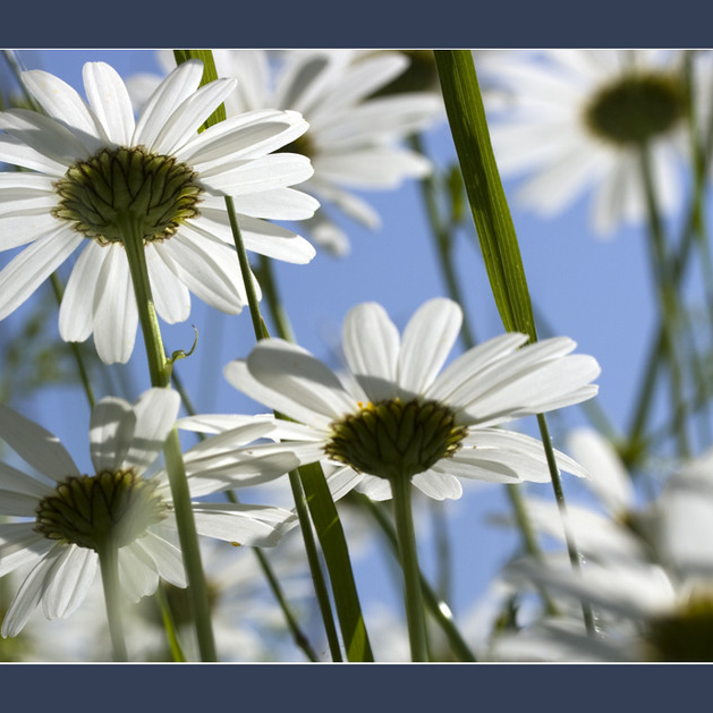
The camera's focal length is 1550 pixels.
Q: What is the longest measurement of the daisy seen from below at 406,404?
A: 5.0cm
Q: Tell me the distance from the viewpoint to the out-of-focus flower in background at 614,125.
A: 28.3cm
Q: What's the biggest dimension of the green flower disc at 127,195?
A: 1.7cm
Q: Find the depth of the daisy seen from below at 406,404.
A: 18.7cm
